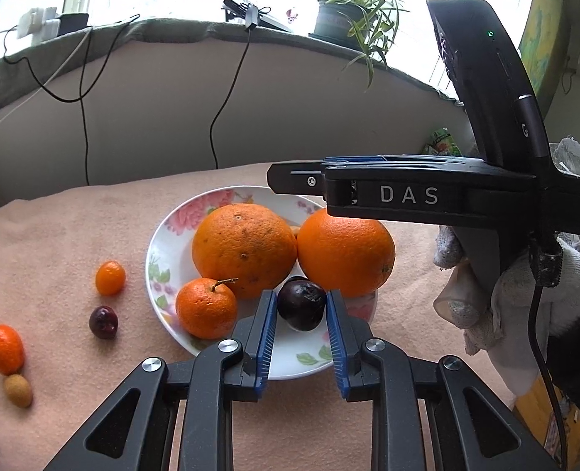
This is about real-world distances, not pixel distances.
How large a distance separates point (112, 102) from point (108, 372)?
36.0 centimetres

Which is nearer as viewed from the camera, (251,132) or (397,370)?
(397,370)

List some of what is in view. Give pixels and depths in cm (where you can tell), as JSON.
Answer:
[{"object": "small mandarin", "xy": [206, 308], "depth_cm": 12.7}, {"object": "dark plum", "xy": [301, 304], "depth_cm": 11.0}, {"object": "dark cherry", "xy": [103, 322], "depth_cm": 13.1}, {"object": "floral plate", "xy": [170, 242], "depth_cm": 18.2}, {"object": "small brown fruit", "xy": [17, 390]}]

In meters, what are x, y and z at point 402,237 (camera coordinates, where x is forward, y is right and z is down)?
(0.297, 0.140, 0.002)

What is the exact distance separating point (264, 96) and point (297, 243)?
336mm

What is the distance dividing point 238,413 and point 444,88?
225.7 cm

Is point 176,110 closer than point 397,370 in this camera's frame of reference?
No

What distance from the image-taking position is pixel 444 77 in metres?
1.45

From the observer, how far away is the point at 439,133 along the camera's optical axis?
68.9 centimetres

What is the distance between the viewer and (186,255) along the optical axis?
18.7 cm

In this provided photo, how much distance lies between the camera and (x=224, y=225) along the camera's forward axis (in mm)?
159

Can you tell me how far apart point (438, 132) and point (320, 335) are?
2.679ft

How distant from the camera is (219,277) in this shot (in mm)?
153

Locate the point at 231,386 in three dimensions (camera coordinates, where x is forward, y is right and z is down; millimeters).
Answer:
(66, -18, 45)

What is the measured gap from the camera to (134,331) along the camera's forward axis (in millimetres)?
148

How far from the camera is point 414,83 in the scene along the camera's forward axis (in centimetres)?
52.0

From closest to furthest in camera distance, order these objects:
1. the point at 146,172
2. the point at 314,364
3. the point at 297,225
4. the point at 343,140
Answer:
the point at 314,364 → the point at 297,225 → the point at 146,172 → the point at 343,140

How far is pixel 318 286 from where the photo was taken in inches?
4.68
